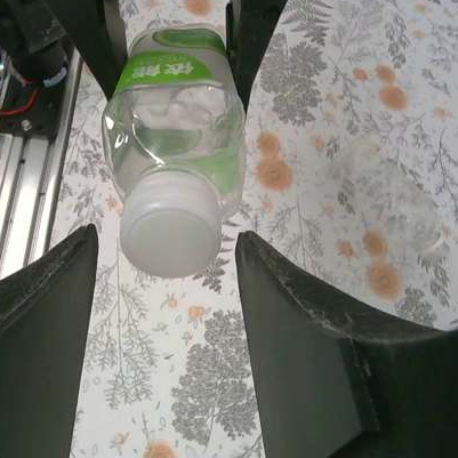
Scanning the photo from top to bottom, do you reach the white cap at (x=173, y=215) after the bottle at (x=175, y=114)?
yes
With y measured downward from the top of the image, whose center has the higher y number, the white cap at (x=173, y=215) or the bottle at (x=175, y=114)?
the white cap
